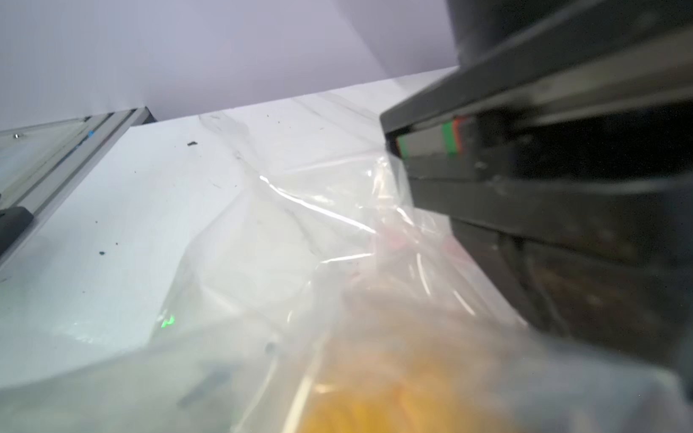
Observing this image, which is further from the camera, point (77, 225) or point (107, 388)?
point (77, 225)

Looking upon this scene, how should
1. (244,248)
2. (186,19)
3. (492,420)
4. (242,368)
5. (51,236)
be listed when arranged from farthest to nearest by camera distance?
1. (186,19)
2. (51,236)
3. (244,248)
4. (242,368)
5. (492,420)

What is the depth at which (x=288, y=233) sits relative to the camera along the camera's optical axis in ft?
0.622

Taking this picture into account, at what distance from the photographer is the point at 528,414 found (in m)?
0.073

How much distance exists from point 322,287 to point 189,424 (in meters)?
0.087

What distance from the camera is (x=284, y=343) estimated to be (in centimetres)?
13.5

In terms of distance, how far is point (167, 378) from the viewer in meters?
0.132

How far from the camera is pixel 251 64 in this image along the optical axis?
401 mm

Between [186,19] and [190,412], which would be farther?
[186,19]

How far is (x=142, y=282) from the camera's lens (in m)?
0.176

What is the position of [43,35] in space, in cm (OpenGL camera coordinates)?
(-35.9, 20.0, -36.0)

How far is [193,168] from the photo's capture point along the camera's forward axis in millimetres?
270

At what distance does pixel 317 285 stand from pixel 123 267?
0.129 m

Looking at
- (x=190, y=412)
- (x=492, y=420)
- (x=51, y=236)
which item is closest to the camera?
(x=190, y=412)

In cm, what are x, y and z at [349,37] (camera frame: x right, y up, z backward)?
(0.6, 23.1, -39.7)

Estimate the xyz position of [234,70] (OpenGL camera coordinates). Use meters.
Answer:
(-0.152, 0.187, -0.403)

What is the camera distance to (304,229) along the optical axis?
7.48 inches

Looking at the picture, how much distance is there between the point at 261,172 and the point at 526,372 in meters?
0.222

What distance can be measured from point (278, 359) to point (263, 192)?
5.05 inches

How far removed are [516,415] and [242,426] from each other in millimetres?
99

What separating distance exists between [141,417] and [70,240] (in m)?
0.161

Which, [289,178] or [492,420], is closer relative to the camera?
[492,420]

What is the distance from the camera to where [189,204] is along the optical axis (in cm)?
22.8
